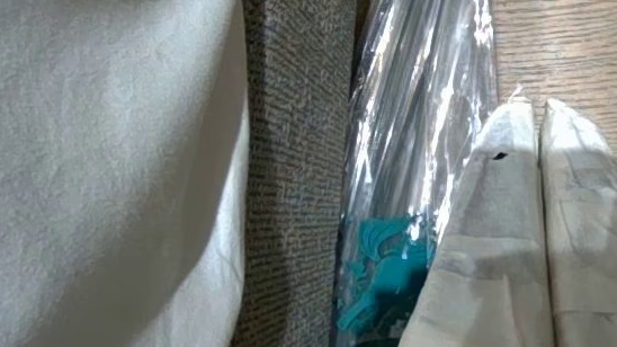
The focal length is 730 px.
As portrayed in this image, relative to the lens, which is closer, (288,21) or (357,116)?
(288,21)

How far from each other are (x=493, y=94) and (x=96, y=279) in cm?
44.7

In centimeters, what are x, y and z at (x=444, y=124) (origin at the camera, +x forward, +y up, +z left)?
(55.8, 3.7, -10.5)

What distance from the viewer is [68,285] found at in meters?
0.182

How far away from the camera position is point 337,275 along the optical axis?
53.5 cm

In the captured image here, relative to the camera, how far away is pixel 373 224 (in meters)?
0.533

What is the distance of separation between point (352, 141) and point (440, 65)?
0.310ft

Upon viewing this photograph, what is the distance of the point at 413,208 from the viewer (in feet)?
1.735

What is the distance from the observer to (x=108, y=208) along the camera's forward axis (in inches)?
7.68

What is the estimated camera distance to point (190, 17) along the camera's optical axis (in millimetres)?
244

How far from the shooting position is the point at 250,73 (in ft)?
1.001

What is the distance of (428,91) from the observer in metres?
0.568

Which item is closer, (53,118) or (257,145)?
(53,118)

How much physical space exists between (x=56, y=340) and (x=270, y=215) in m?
0.164

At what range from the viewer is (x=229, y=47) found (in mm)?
270

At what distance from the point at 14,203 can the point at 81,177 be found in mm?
22

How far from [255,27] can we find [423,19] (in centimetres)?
30.7

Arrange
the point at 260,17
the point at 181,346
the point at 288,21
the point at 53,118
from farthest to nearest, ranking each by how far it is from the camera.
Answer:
the point at 288,21
the point at 260,17
the point at 181,346
the point at 53,118

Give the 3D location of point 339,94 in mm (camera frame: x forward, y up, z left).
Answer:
(461, 49, -20)

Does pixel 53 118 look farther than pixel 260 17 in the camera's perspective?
No

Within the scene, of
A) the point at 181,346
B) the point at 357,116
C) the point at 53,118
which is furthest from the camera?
the point at 357,116

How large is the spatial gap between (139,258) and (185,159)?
0.035m

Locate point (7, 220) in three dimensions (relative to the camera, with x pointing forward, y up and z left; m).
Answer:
(0.164, -0.009, 0.059)
